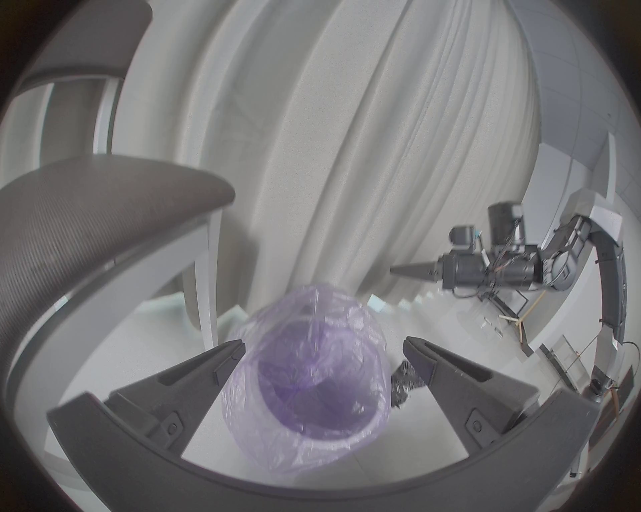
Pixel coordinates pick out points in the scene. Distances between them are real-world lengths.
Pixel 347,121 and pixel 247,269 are 42cm apart.
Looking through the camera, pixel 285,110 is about 28cm away.
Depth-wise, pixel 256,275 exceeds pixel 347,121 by 18cm.
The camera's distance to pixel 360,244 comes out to 46cm.
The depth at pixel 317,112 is 27cm.
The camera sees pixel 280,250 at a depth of 40cm.
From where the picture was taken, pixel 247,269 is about 45cm away.
